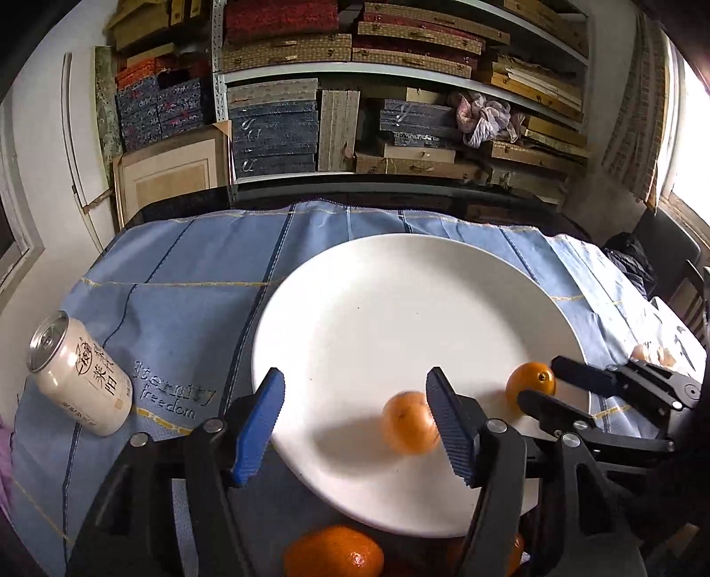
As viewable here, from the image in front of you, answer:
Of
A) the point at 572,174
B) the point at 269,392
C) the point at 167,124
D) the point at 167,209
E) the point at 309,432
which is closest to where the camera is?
the point at 269,392

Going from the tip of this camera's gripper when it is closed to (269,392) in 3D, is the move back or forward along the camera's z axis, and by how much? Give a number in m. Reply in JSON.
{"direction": "back", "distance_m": 0.035}

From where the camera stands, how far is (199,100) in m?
0.820

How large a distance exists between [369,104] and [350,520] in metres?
1.363

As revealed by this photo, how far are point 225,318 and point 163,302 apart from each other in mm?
81

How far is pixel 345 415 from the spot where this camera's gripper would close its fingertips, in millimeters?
51

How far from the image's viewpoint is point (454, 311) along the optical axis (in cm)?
23.4

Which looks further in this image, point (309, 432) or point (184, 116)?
point (184, 116)

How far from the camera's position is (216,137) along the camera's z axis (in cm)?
86.5

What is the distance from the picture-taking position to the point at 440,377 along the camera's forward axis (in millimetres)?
103

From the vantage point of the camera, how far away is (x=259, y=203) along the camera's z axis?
1.370 feet

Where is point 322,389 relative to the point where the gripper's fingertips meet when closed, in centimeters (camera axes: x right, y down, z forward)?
(-2.2, 2.4, 4.5)

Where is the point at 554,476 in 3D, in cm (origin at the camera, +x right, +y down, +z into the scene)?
(5.7, 5.0, 5.1)

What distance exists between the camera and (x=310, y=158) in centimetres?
109.2

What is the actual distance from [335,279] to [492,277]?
0.154m

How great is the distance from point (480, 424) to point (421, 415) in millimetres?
55

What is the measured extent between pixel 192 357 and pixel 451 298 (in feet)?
0.780

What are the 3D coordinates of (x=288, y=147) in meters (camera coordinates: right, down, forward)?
(-0.300, -0.682, 1.039)

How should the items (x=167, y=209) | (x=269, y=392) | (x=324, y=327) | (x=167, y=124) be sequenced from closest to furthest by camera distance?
(x=269, y=392), (x=324, y=327), (x=167, y=209), (x=167, y=124)

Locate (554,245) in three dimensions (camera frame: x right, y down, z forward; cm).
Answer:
(32.5, -9.3, 35.4)

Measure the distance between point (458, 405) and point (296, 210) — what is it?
35.8cm

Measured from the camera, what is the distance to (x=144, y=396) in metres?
0.156

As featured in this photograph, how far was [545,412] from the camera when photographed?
0.114 m

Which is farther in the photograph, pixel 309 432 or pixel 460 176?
pixel 460 176

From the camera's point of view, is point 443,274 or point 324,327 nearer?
point 324,327

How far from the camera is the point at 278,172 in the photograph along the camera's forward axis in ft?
3.651

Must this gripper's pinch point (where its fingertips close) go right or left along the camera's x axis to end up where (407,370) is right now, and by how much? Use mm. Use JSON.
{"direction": "right", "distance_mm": 37}
